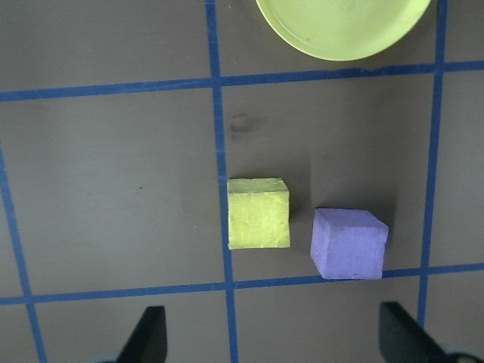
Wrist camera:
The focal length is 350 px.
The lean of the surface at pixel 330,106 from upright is 90°.
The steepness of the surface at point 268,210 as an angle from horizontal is 1°.
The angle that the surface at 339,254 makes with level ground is 1°.
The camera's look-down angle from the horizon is 76°.
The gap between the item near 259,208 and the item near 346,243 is 4 cm.
